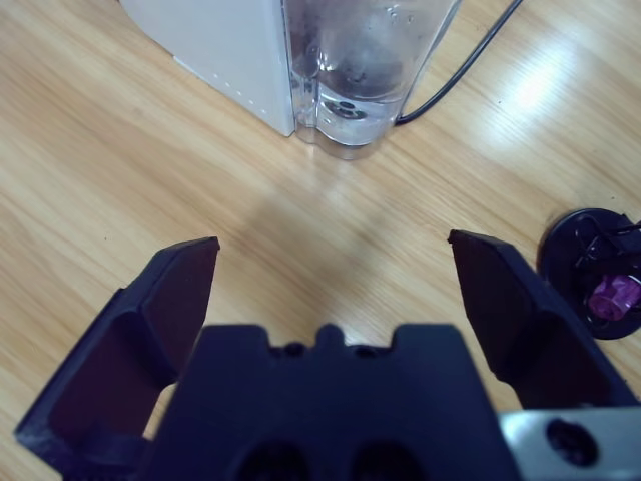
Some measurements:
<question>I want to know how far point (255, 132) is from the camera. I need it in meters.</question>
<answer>0.254 meters</answer>
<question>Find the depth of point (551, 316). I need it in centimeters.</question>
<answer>7.1 centimeters</answer>
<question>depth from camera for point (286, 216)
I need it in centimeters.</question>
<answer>24.5 centimeters</answer>
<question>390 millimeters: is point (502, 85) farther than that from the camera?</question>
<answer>No</answer>
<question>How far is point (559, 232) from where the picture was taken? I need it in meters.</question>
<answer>0.248 meters</answer>
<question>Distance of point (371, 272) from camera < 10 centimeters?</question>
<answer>No</answer>
